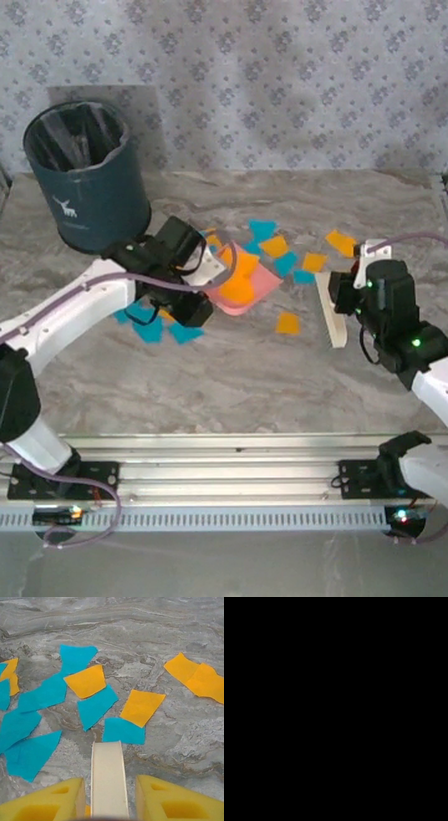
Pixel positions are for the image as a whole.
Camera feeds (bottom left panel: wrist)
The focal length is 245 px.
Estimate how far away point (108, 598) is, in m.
0.517
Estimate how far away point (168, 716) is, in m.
0.335
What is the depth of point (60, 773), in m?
0.316
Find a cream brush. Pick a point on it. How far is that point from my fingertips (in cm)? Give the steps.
Where the fingertips would meet: at (109, 788), depth ~ 9.3 cm
Cream brush: at (107, 776), depth ~ 8.8 cm
Forward = object depth - fingertip depth = 8.8 - 9.3 = -0.5 cm
Right of the fingertips ~ -0.1 cm
Down from the fingertips ~ -0.6 cm
Straight-line distance = sqrt(forward**2 + right**2 + down**2) = sqrt((-0.5)**2 + (-0.1)**2 + (-0.6)**2) = 0.8 cm
